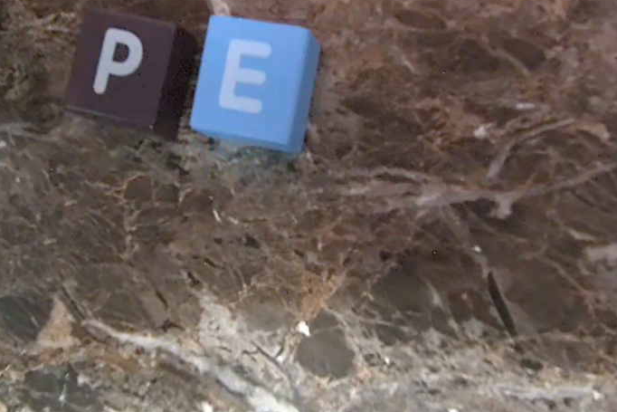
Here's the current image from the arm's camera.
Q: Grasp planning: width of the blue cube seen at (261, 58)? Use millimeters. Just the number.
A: 32
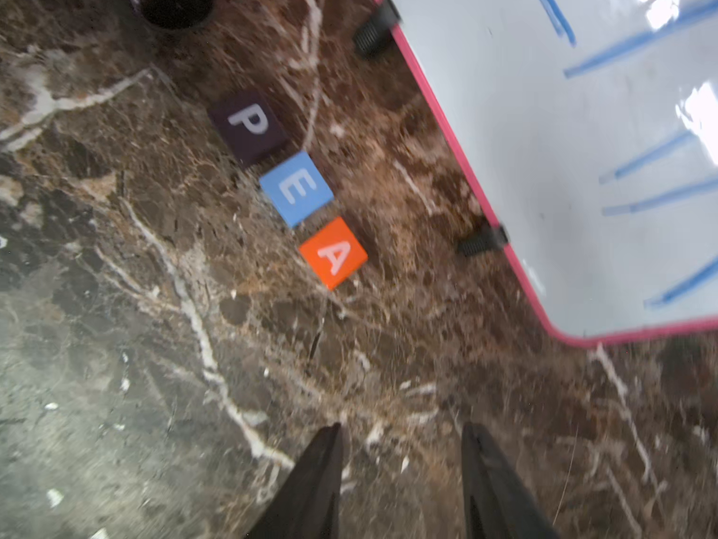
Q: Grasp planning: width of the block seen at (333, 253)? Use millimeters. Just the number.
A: 30
